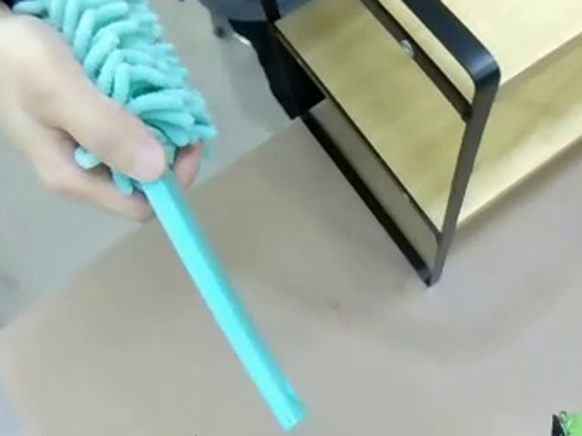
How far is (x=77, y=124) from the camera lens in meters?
0.244

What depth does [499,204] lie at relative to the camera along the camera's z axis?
54.7 cm

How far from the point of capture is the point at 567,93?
0.397 metres

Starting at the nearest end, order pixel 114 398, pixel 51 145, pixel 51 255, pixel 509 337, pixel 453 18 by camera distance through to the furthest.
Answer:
pixel 453 18 < pixel 51 145 < pixel 509 337 < pixel 114 398 < pixel 51 255

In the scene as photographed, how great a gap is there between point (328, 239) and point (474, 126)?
1.115 ft

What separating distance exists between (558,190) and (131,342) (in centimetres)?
41.6

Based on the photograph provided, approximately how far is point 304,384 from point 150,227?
20.8 cm

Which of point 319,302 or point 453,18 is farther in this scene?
point 319,302

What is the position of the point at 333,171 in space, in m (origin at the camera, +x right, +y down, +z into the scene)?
(0.039, -0.043, 0.583)

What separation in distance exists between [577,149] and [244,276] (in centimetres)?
33.2

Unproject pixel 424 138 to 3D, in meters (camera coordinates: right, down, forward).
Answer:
(0.086, -0.052, 0.405)

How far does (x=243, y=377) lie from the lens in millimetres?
540

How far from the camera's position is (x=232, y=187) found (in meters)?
0.594

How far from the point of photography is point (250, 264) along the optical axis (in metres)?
0.569

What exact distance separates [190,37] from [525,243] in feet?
4.893

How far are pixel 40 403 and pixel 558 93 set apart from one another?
1.722 ft

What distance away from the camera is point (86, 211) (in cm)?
164.6

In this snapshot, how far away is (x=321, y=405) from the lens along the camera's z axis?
0.522 meters

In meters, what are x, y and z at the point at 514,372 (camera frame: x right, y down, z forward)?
(0.189, 0.130, 0.503)

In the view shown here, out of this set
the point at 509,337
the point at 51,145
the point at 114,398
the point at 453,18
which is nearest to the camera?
the point at 453,18

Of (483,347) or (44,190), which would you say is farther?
(44,190)

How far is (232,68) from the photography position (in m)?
1.776

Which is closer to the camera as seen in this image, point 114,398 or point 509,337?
point 509,337
